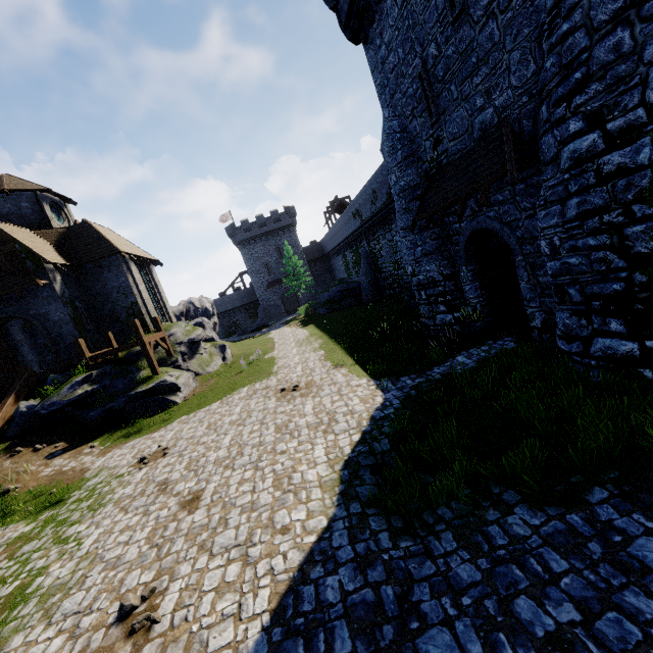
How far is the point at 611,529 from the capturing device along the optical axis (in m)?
4.25

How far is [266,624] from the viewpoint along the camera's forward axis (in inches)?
165

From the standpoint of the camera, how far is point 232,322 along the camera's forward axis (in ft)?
193

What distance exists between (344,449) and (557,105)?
8.87 metres

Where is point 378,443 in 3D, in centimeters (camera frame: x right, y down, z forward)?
(120, 273, 763)

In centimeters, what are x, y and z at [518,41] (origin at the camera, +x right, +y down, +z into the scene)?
(448, -664, 760)

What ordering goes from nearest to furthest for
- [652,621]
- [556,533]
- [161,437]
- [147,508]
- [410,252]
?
[652,621] < [556,533] < [147,508] < [161,437] < [410,252]

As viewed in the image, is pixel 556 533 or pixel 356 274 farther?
pixel 356 274

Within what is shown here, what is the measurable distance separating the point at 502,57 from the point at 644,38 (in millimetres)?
3404

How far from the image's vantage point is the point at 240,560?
5371mm

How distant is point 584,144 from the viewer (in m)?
6.34

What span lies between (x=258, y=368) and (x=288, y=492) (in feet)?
43.6

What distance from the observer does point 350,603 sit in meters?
4.16

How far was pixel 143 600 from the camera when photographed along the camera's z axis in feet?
17.0

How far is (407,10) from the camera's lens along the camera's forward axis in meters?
10.9

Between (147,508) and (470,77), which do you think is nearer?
(147,508)

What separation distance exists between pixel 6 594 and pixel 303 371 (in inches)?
425

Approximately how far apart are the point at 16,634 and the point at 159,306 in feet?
77.4

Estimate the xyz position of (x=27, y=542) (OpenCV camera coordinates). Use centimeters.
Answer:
(-770, 555, 839)

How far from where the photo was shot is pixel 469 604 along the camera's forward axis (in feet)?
12.7

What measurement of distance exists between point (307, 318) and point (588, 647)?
120ft

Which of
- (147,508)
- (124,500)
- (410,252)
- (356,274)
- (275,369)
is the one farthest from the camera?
(356,274)
